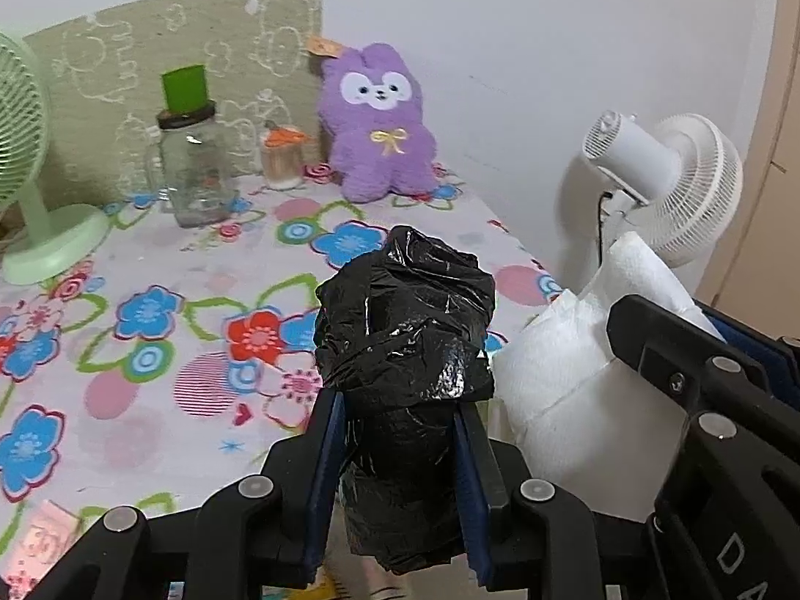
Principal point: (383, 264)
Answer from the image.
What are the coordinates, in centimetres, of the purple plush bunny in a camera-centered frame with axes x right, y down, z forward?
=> (-2.4, -22.5, 52.3)
